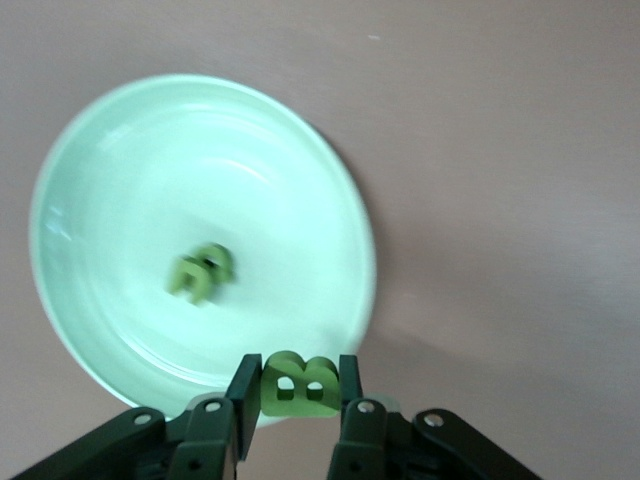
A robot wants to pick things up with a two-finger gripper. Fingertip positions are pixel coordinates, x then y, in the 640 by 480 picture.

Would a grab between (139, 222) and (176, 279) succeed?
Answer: No

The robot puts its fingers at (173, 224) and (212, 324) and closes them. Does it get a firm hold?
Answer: Yes

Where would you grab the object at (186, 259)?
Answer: [[184, 233], [226, 307]]

